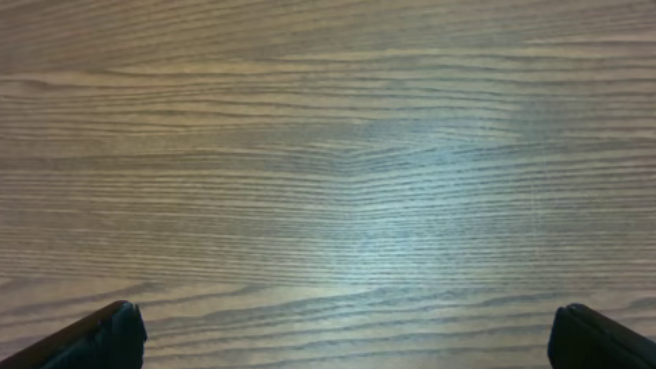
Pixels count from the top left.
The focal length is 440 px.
Input: If I'm looking through this camera, how far away is the point at (30,234)?
Output: It's roughly 0.333 m from the lens.
Input: If I'm looking through this camera, how far away is the point at (630,61)?
Output: It's roughly 0.269 m from the lens.
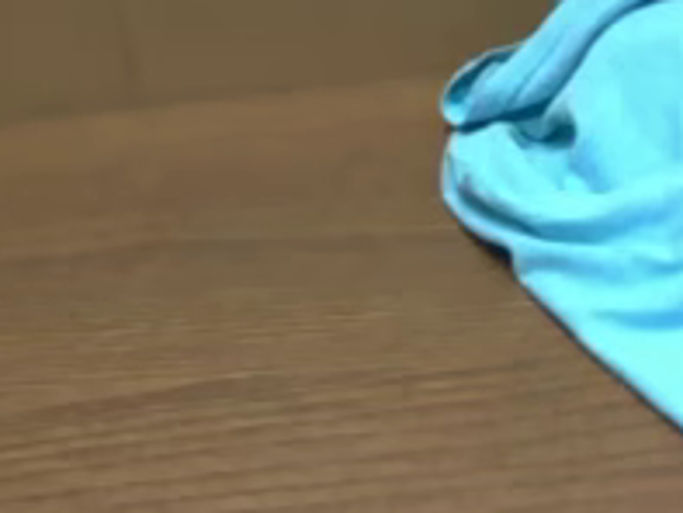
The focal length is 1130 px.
Input: If I'm looking through this camera, how far away is the point at (136,490)?
Output: It's roughly 0.369 m from the lens.
Input: If I'm looking through this camera, how far away is the point at (556,268)?
Output: It's roughly 0.444 m from the lens.
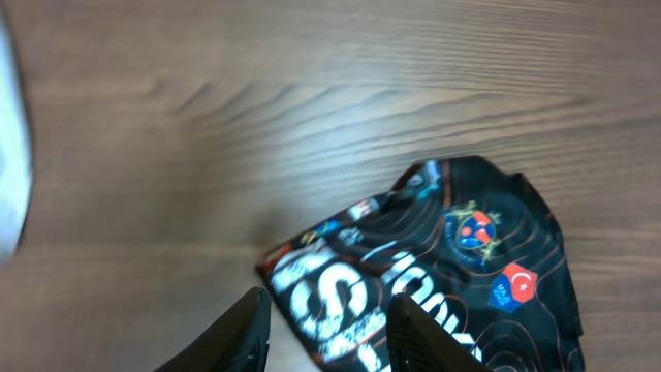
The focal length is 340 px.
Input: If I'm looking through this camera, how far away is the point at (154,329)?
Output: It's roughly 0.253 m from the lens.
Input: If I'm looking through this camera, how far away is the point at (630,208)?
Output: It's roughly 0.321 m from the lens.
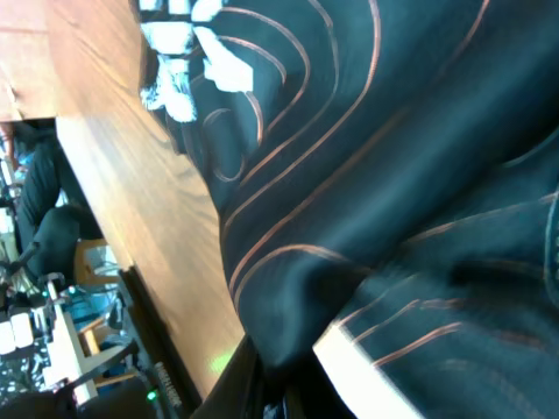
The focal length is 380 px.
Input: If I'm looking through this camera, how far away is the point at (87,390)?
Output: It's roughly 0.324 m from the lens.
Input: If I'm looking through this camera, how far away is the point at (127,174)?
Output: It's roughly 0.385 m from the lens.
